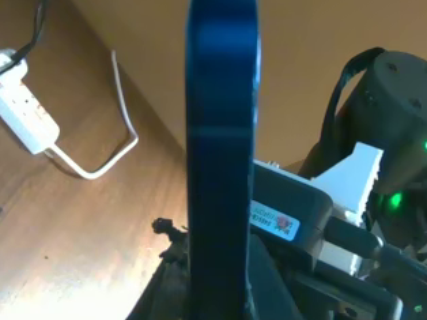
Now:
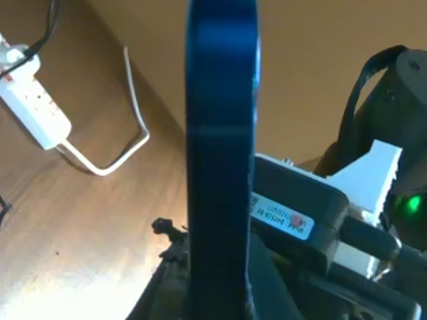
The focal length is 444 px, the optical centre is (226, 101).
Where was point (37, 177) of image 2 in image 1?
[25, 182]
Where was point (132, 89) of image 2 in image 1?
[120, 93]
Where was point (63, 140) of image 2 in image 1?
[51, 145]
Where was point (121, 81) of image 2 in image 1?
[109, 85]
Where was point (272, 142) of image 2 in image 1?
[260, 144]
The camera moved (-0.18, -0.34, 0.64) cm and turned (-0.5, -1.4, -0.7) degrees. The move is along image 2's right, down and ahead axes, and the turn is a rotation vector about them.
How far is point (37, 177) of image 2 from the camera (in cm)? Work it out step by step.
Match in image 1: (25, 182)
Lens distortion: small
With the camera's turn undone = (25, 182) rotated by (0.5, 1.4, 0.7) degrees = (37, 175)
Shift in y = 175 - 177 = -2 px, too small to triangulate
Estimated depth: about 61.0 cm
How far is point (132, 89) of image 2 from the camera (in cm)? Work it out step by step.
Match in image 1: (120, 93)
Lens distortion: small
With the camera's turn undone = (120, 93) rotated by (0.5, 1.4, 0.7) degrees = (132, 88)
Shift in y = 88 - 89 = -1 px, too small to triangulate
Estimated depth: about 96.3 cm
